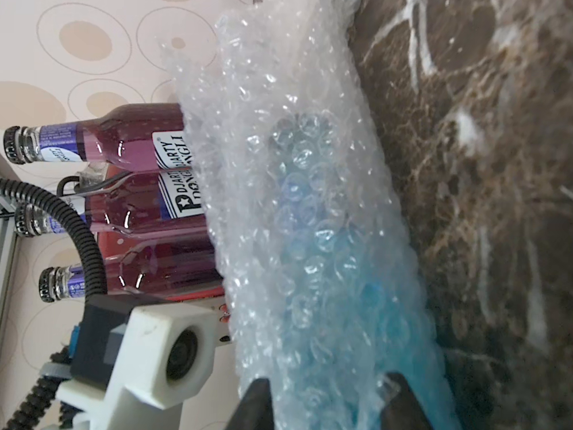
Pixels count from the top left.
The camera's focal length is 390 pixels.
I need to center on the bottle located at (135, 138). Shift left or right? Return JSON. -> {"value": "left"}
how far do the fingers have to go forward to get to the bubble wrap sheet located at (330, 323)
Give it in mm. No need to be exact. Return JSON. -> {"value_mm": 20}
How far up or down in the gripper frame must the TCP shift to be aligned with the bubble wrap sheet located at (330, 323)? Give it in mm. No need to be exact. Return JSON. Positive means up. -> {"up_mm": 1}
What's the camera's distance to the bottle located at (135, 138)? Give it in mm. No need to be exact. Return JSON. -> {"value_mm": 313}
